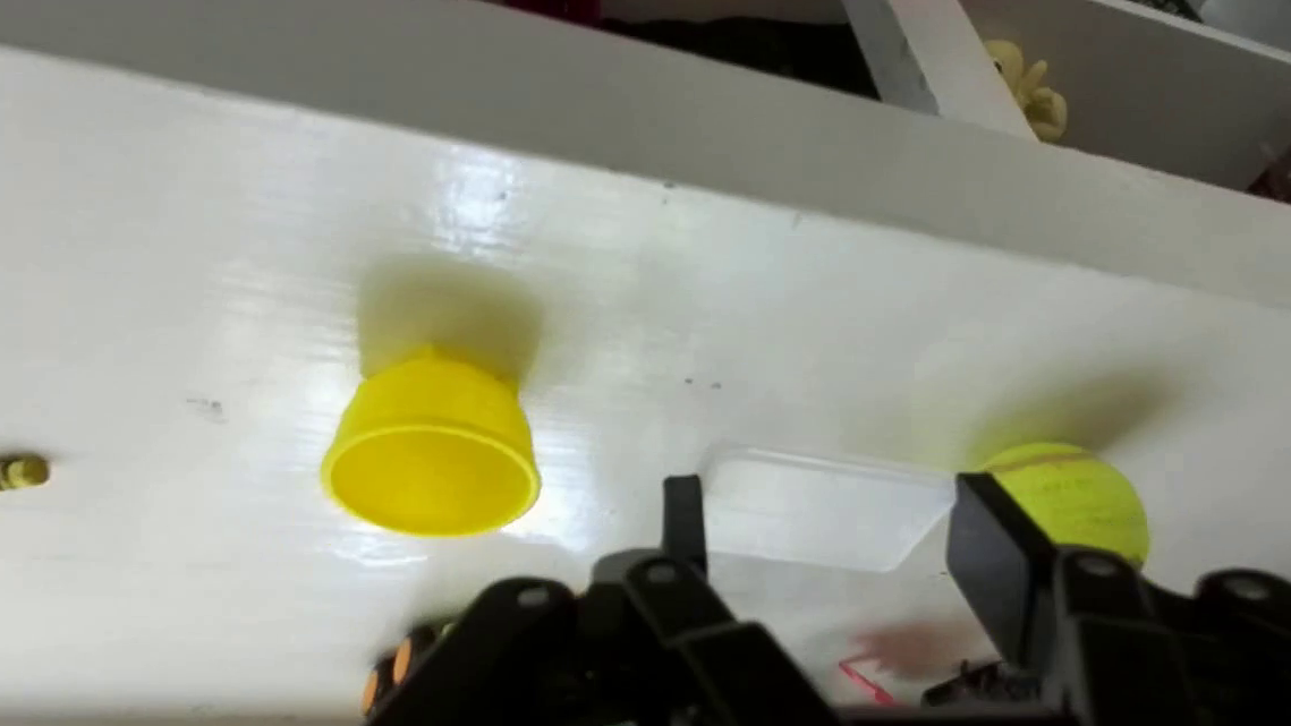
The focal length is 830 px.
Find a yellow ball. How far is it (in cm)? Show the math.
Position in the image: (1067, 500)
Endpoints: (1024, 444), (1142, 563)
Size in the image = √((1142 − 1024)² + (563 − 444)²) = 168 px
Physical size ≈ 5.4 cm
Depth = focal length × physical size ÷ size in the image = 830 × 5.4 ÷ 168 = 26.7 cm
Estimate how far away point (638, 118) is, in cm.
20.9
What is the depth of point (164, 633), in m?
0.370
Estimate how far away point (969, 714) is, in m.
0.097
